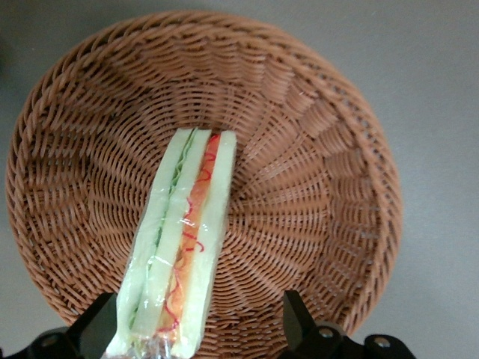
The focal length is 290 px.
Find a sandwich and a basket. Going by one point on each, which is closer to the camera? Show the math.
Sandwich: pixel (180, 247), depth ≈ 17.2 cm
Basket: pixel (314, 149), depth ≈ 23.3 cm
Compare the depths: 17.2 < 23.3
Answer: sandwich
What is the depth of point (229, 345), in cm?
26.9
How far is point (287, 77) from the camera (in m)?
0.193
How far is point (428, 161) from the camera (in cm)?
24.0
